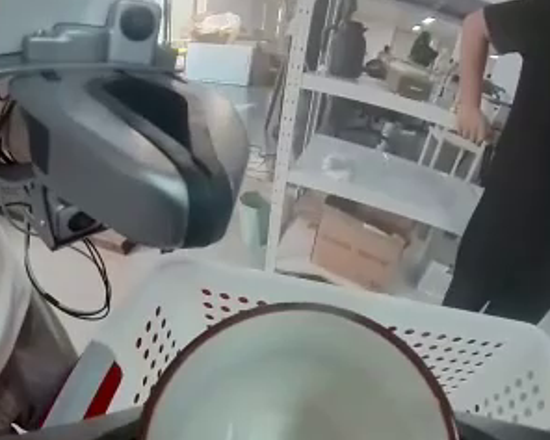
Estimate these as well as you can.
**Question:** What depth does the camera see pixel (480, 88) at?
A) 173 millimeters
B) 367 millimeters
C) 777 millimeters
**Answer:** C

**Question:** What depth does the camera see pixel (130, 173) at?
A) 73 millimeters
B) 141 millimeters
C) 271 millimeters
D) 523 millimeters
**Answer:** A

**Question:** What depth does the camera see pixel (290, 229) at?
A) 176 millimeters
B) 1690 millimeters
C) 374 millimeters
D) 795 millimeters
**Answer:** B

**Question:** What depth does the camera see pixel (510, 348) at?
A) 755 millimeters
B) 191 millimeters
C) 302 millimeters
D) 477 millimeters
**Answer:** B

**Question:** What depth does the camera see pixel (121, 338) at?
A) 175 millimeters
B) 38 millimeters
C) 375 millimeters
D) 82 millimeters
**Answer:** A

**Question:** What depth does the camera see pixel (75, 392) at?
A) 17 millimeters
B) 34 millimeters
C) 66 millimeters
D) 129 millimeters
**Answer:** D

